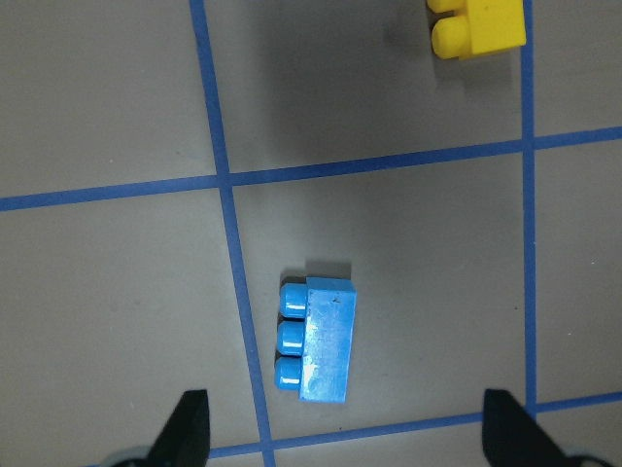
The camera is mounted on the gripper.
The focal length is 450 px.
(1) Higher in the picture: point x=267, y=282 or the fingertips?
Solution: point x=267, y=282
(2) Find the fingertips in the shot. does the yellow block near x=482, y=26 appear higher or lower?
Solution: higher
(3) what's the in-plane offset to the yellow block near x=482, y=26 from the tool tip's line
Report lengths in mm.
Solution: 98 to the right / 179 up
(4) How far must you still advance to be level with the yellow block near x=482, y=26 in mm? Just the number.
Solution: 160
